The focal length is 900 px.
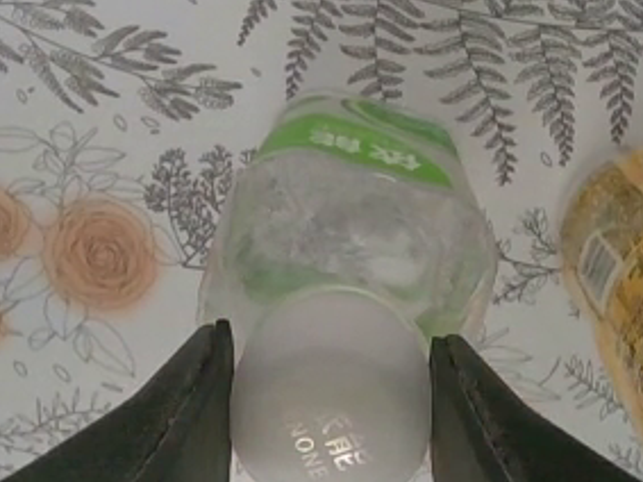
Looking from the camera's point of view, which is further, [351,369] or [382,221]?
[382,221]

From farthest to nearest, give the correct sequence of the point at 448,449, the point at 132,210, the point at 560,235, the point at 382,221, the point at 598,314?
the point at 132,210 → the point at 560,235 → the point at 598,314 → the point at 382,221 → the point at 448,449

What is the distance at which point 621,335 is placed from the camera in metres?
0.185

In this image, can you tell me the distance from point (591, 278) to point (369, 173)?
0.074 m

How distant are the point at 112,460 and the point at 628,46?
232 mm

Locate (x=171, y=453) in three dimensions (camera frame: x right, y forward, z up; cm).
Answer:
(-1.5, 9.2, -2.2)

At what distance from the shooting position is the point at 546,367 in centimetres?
30.0

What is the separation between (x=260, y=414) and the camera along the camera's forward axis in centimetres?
13.6

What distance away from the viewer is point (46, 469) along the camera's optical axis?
0.089 metres

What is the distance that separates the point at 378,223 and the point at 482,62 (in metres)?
0.129

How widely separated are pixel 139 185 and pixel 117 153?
13 mm

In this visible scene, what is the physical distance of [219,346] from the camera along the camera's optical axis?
0.133m

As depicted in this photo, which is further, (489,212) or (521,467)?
(489,212)

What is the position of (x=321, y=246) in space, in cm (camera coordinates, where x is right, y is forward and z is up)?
(0.0, 16.3, -0.1)

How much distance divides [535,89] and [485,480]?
0.690ft

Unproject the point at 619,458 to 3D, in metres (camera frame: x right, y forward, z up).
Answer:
(0.103, 0.305, -0.075)

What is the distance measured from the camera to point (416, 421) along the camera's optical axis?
0.139 meters

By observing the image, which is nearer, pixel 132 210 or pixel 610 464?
pixel 610 464

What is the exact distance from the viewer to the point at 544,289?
29.4 cm

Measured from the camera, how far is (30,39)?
29.6 centimetres

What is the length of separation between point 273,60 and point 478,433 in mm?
208

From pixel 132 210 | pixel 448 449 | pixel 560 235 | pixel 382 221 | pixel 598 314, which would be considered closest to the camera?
pixel 448 449

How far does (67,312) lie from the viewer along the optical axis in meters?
0.318
